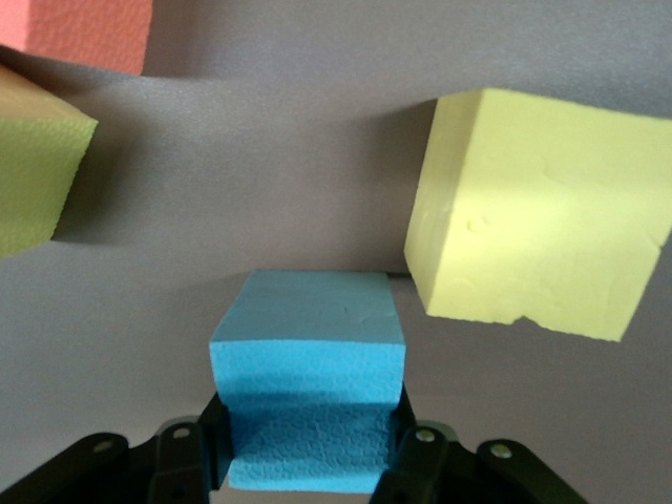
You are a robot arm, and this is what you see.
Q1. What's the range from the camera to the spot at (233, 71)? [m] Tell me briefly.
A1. The camera is 0.153 m from the spot at (233, 71).

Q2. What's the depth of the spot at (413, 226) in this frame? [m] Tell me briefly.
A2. The spot at (413, 226) sits about 0.160 m away.

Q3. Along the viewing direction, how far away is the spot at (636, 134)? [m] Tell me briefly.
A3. Maybe 0.100 m.

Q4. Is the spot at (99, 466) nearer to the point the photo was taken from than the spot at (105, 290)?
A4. Yes

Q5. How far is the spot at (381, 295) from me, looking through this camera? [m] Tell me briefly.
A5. It's about 0.156 m away.

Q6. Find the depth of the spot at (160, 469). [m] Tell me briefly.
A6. Looks like 0.093 m.

